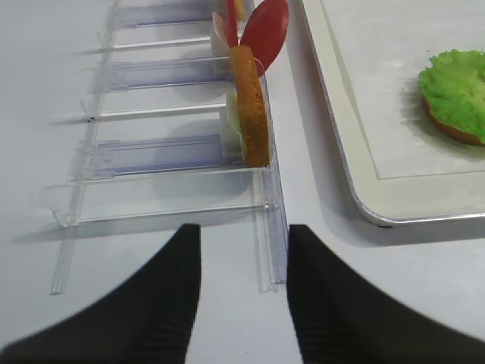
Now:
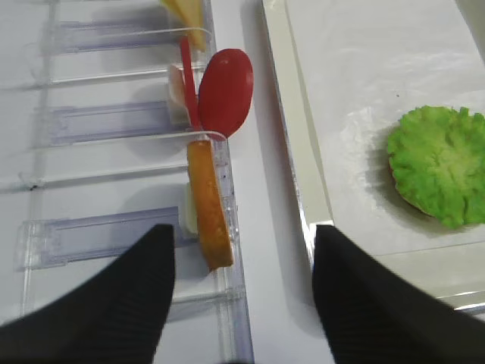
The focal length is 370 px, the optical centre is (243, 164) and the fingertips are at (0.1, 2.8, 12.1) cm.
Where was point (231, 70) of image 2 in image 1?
[270, 12]
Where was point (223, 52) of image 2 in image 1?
[263, 4]
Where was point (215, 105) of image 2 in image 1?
[255, 43]
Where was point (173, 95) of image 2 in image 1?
[217, 32]
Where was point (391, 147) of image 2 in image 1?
[423, 82]
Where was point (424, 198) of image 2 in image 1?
[461, 120]
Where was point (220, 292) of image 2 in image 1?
[256, 204]
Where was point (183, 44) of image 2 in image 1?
out of view
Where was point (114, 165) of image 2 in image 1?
[163, 105]
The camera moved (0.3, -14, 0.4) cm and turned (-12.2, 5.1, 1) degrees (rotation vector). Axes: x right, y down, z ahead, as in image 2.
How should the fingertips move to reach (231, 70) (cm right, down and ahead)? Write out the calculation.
Match in image 1: (270, 12)
Lens distortion: small
With the camera's turn undone = (270, 12) rotated by (12.2, -5.1, -1) degrees = (234, -90)
Shift in y = -90 − 70 = -160 px
Pixels from centre = -90 − 164 = -254 px
Depth = (focal length × move down − pixels from centre × move ahead) / shift = (370 × (-14) − (-254) × 0.4) / (-160) = (-5180 − (-101.6)) / (-160) = -5078.4 / (-160) = 31.7 cm
Right of the camera = (x − centre x) × depth / focal length = (231 − 243) × 31.7 / 370 = -1.0 cm
Down from the camera = (y − centre y) × depth / focal length = (70 − 164) × 31.7 / 370 = -8.1 cm
From the fingertips = (right, down, depth) − fingertips = (-1.0, -8.1, 31.7) − (0.1, 2.8, 12.1) = (-1.1, -10.9, 19.6) cm
Between the fingers? no
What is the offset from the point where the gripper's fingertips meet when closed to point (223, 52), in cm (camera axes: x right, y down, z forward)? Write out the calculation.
Match in image 1: (263, 4)
Lens distortion: small
With the camera's turn undone = (263, 4) rotated by (12.2, -5.1, -1) degrees = (226, -101)
Shift in y = -101 − 52 = -153 px
Pixels from centre = -101 − 164 = -265 px
Depth = (focal length × move down − pixels from centre × move ahead) / shift = (370 × (-14) − (-265) × 0.4) / (-153) = (-5180 − (-106)) / (-153) = -5074 / (-153) = 33.2 cm
Right of the camera = (x − centre x) × depth / focal length = (223 − 243) × 33.2 / 370 = -1.8 cm
Down from the camera = (y − centre y) × depth / focal length = (52 − 164) × 33.2 / 370 = -10.0 cm
From the fingertips = (right, down, depth) − fingertips = (-1.8, -10.0, 33.2) − (0.1, 2.8, 12.1) = (-1.9, -12.8, 21.1) cm
Between the fingers? no
